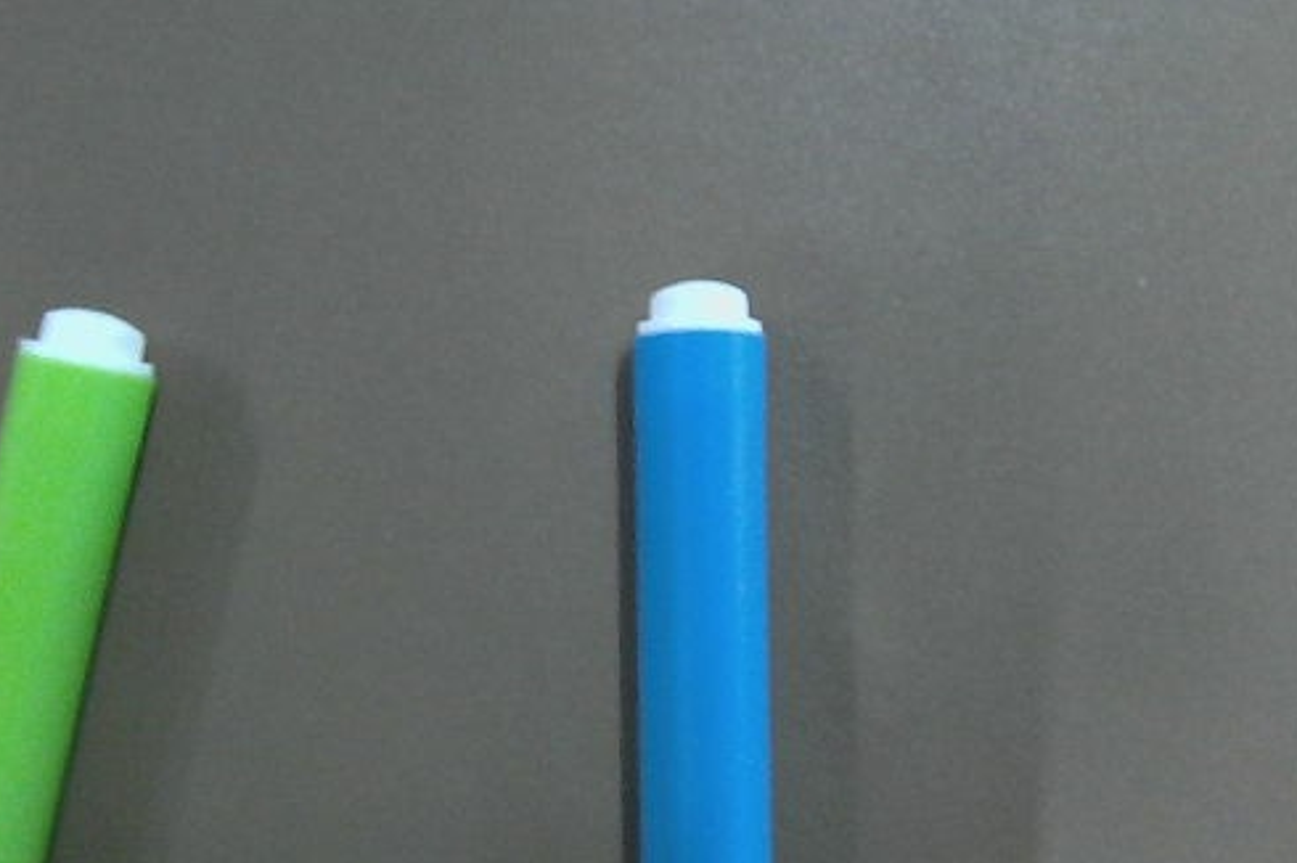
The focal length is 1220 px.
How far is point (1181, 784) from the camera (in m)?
0.154
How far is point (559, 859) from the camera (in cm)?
15.3
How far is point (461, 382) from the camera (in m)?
0.156
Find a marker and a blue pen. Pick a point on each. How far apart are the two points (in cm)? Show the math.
Marker: at (80, 398), depth ≈ 14.1 cm
Blue pen: at (702, 636), depth ≈ 14.2 cm
Difference in the image plane ≈ 7.7 cm
Depth difference = 14.2 - 14.1 = 0.1 cm
Total distance = √(difference in the image plane² + depth difference²) = √(7.7² + 0.1²) = 7.7 cm
